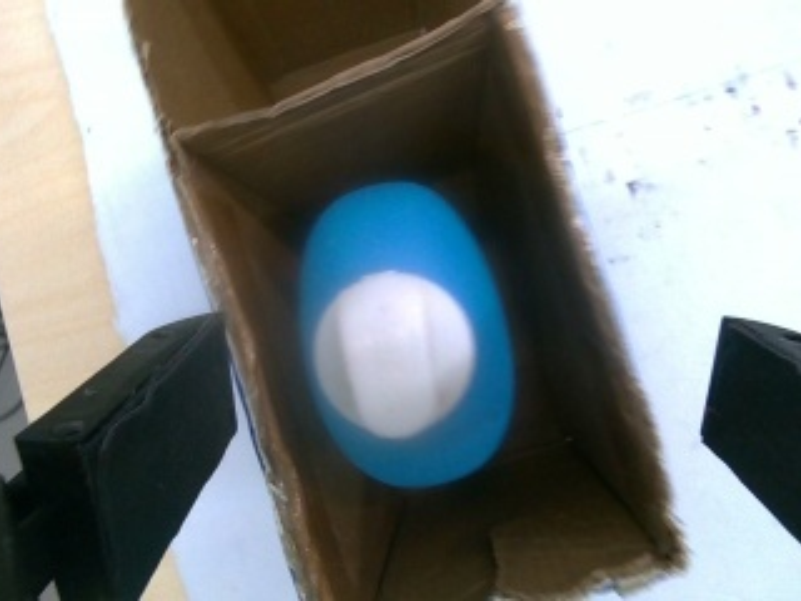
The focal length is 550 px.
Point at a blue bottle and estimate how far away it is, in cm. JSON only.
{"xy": [406, 349], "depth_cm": 11.1}
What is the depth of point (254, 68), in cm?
27.8
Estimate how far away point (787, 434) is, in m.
0.08
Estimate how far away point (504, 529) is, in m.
0.18
